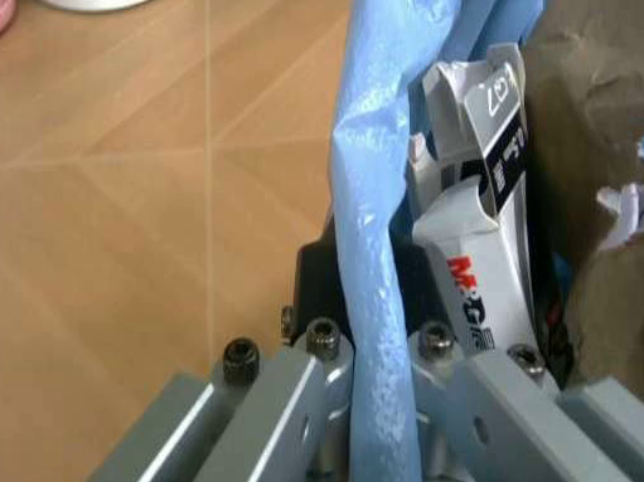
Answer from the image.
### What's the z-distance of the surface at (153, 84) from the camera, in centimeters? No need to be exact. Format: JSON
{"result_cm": 72}

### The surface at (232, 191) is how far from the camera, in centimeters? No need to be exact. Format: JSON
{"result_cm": 62}

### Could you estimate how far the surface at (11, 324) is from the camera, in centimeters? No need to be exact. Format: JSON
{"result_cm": 49}

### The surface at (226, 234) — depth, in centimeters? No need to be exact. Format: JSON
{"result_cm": 58}

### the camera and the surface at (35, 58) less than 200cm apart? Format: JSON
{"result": true}

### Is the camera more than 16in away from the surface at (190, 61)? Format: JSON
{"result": true}

